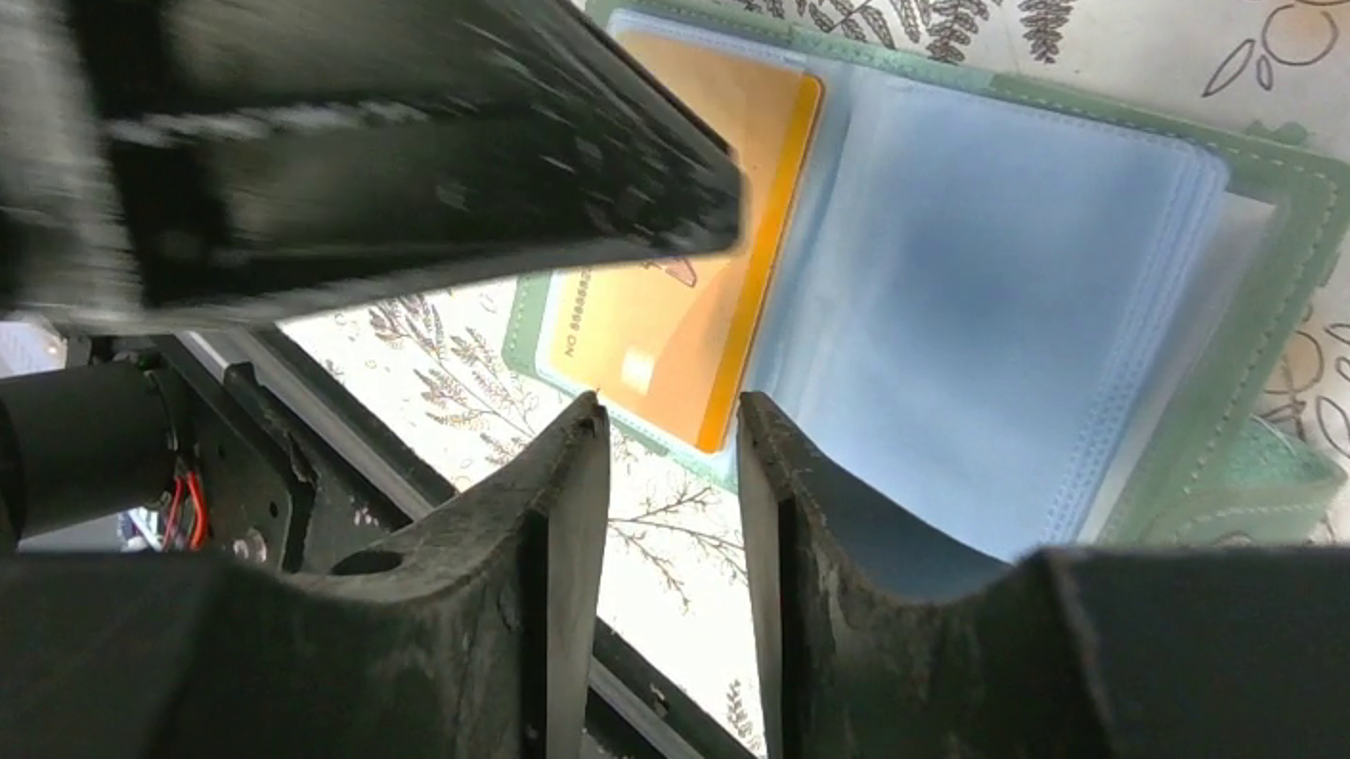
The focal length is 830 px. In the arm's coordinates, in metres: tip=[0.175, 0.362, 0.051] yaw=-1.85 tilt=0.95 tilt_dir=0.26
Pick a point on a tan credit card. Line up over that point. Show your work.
Tan credit card: at (649, 343)
Spot straight below the gripper: (778, 378)
Gap right in the picture ≈ -0.033 m
Gap up in the picture ≈ 0.005 m
Picture right, in the arm's axes = (cos(yaw), sin(yaw)) = (cos(-1.85), sin(-1.85)) = (-0.276, -0.961)
Picture up, in the arm's axes = (-sin(yaw), cos(yaw)) = (0.961, -0.276)
Move = gap right * picture right + gap up * picture up = -0.033 * (-0.276, -0.961) + 0.005 * (0.961, -0.276) = (0.014, 0.030) m
Target = tip + move = (0.175, 0.362) + (0.014, 0.030) = (0.189, 0.392) m
Length of the move = sqrt(0.014^2 + 0.030^2) = 0.033 m
Already lined up (within 0.02 m)? 0.033 >= 0.02, so no
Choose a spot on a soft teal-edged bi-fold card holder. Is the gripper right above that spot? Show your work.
Soft teal-edged bi-fold card holder: at (1060, 251)
Spot straight below the gripper: (778, 378)
Gap right in the picture ≈ 0.058 m
Gap up in the picture ≈ 0.028 m
Picture right, in the arm's axes = (cos(yaw), sin(yaw)) = (cos(-1.85), sin(-1.85)) = (-0.276, -0.961)
Picture up, in the arm's axes = (-sin(yaw), cos(yaw)) = (0.961, -0.276)
Move = gap right * picture right + gap up * picture up = 0.058 * (-0.276, -0.961) + 0.028 * (0.961, -0.276) = (0.011, -0.063) m
Target = tip + move = (0.175, 0.362) + (0.011, -0.063) = (0.186, 0.299) m
Length of the move = sqrt(0.011^2 + (-0.063)^2) = 0.064 m
Lined up (within 0.02 m)? 0.064 >= 0.02, so no
